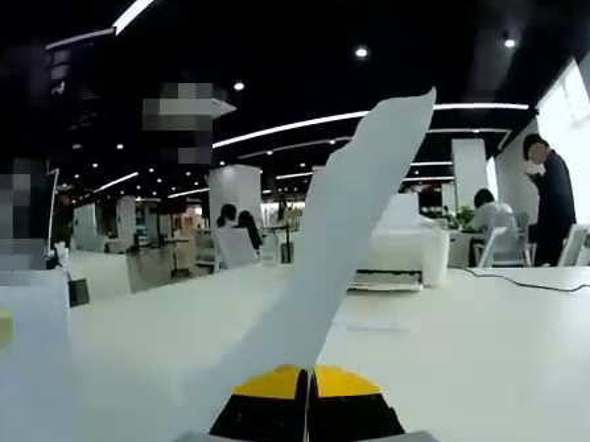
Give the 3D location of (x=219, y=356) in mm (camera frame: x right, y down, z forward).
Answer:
(-109, 191, 352)

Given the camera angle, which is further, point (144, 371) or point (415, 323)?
point (415, 323)

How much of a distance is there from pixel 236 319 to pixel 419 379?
0.36 metres

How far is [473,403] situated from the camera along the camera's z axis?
19.0cm

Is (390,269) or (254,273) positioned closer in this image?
(390,269)

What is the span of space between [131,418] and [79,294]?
1.99 meters

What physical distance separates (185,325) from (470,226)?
123.50 inches

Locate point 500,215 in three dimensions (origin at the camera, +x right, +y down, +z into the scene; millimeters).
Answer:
(1927, -88, 2099)

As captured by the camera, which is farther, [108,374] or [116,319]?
[116,319]

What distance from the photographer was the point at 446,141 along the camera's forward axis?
16.119ft

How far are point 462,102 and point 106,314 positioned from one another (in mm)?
4479

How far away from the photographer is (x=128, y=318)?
19.62 inches

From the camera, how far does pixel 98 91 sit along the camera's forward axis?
0.64 m

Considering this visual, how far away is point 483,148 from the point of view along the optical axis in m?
4.54

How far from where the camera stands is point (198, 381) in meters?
0.28

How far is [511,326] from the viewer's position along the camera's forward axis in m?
0.34

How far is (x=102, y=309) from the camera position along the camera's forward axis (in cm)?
54.2

